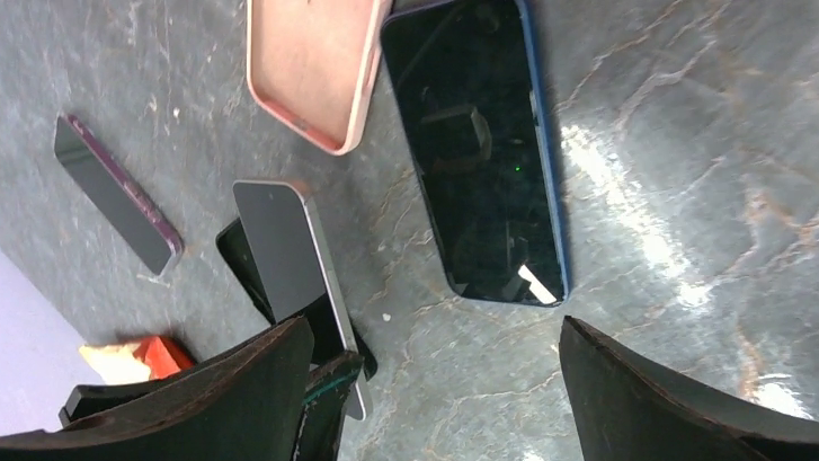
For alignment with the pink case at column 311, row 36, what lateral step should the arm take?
Left by 6.1 cm
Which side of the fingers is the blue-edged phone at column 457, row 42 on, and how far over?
Right by 1.0 cm
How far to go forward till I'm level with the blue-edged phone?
11.8 cm
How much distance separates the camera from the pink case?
24.3 cm
